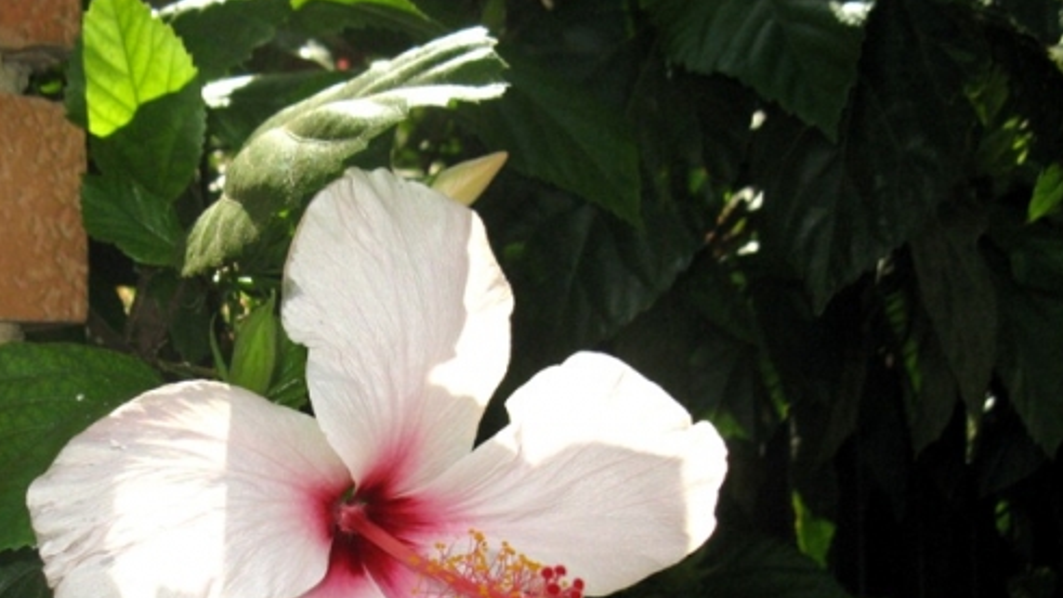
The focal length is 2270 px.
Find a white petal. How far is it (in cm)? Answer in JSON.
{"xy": [185, 508], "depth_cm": 60.6}
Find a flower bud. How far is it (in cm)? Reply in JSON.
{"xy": [256, 349], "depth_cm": 66.0}
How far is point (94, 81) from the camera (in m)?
0.732
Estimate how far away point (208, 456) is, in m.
0.612
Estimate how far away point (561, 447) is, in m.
0.648
